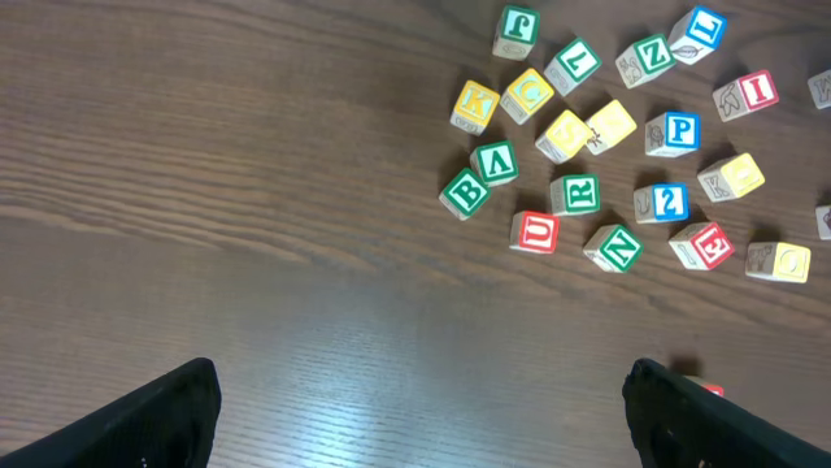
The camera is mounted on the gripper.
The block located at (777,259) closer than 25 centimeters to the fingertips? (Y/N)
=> N.
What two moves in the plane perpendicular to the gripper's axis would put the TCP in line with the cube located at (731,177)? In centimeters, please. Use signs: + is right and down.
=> [26.4, 3.9]
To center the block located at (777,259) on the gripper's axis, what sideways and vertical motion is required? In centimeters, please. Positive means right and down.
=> [30.1, 10.0]
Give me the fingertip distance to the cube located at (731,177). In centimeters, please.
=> 37.9
